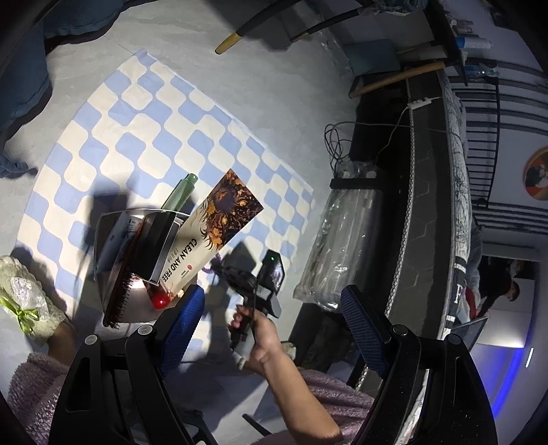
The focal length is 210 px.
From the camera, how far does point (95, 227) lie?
0.887 ft

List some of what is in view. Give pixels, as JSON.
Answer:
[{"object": "dark bristle hairbrush", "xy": [118, 294]}, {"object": "grey open container", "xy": [113, 240]}]

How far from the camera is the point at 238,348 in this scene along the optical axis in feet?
1.124

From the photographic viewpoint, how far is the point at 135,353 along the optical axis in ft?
0.197

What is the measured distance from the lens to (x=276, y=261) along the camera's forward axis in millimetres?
405

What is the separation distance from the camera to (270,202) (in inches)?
26.25

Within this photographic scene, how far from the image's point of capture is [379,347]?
0.241 feet

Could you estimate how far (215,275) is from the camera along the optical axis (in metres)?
0.510
